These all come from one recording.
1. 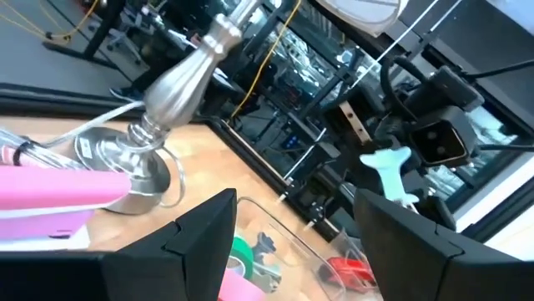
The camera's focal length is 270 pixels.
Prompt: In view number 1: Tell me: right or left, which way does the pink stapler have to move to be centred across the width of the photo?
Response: right

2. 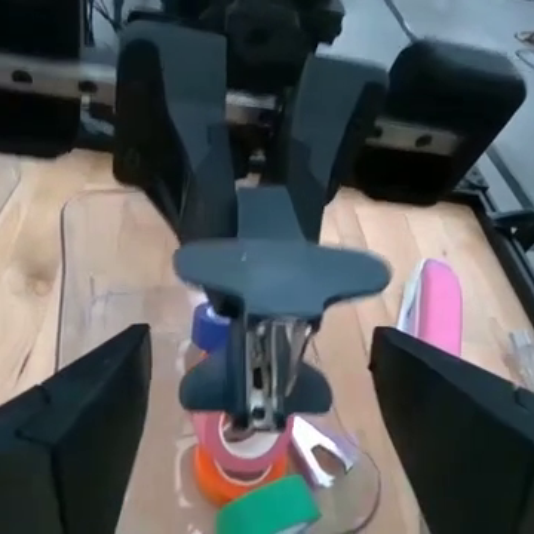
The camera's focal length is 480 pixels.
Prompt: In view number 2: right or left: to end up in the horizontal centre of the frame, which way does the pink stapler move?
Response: left

